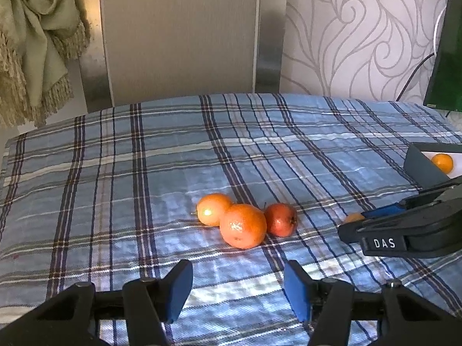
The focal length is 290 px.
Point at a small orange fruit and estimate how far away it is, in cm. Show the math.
Pixel: (242, 224)
Opposite edges: (219, 226), (266, 226)
Size in the image = 266 - 219 = 47 px
Actual size ≈ 3.8 cm
Distance = focal length * actual size / size in the image = 290 * 3.8 / 47 = 23.4 cm
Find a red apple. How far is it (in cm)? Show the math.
Pixel: (281, 217)
Opposite edges: (278, 202), (284, 236)
Size in the image = sqrt((284 - 278)^2 + (236 - 202)^2) = 35 px
Actual size ≈ 3.0 cm
Distance = focal length * actual size / size in the image = 290 * 3.0 / 35 = 24.9 cm
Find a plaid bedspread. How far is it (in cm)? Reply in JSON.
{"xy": [98, 196], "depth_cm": 29.3}
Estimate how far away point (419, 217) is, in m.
0.153
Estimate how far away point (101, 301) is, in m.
0.084
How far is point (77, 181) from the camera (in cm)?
31.1
